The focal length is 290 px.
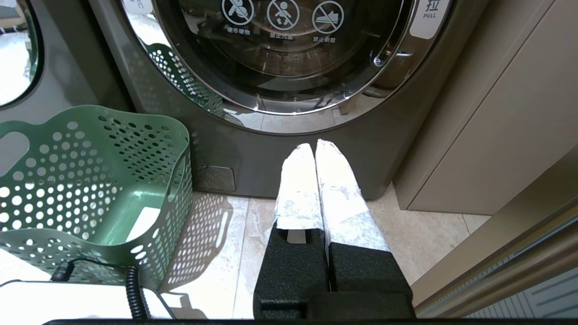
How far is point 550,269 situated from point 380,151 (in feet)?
1.669

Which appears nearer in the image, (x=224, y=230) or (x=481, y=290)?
(x=481, y=290)

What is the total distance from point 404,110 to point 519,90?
0.201m

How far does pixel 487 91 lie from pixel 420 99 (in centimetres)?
11.8

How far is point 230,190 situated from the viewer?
0.867 metres

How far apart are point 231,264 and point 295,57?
1.760 feet

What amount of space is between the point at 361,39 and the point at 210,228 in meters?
0.616

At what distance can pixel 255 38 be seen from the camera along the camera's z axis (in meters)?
0.507

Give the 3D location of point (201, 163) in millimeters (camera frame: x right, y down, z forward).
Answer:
(-235, 6, 783)

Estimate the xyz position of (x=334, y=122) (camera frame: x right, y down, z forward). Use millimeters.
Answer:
(94, -83, 630)

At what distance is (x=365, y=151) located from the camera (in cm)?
72.4

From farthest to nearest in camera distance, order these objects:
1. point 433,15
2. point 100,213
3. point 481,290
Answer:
point 100,213, point 433,15, point 481,290

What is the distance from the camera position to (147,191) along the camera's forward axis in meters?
0.873

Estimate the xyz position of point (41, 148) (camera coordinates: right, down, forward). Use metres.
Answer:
(-0.529, -0.025, 0.621)

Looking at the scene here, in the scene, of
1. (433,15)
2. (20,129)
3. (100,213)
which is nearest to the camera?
(433,15)

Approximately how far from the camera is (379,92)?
575 mm

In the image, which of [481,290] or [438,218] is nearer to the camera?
[481,290]

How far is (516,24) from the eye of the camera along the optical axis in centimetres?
46.9

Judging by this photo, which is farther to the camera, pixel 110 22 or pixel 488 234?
pixel 110 22

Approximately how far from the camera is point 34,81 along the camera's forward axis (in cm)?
61.0

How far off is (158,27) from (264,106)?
0.231 m

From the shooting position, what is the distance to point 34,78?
0.603 m

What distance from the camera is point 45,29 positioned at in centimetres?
53.8
